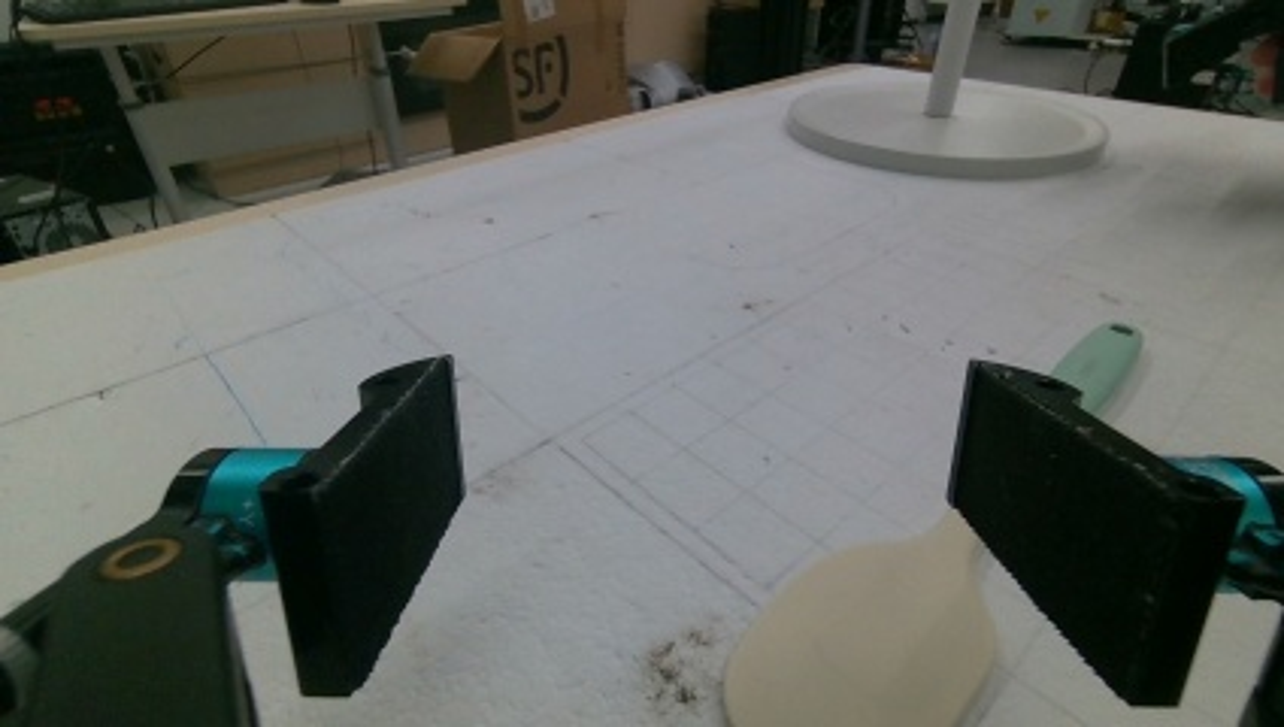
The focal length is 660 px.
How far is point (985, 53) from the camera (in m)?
3.675
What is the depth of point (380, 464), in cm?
7.8
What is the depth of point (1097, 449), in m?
0.072
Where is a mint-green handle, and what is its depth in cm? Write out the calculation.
Pixel: (1094, 368)
Opposite edges: (1081, 339), (1121, 379)
Apparent size = √((1121 - 1081)² + (379 - 339)²) = 57 px
Physical size ≈ 1.8 cm
Depth = focal length · physical size / apparent size = 660 · 1.8 / 57 = 20.8 cm
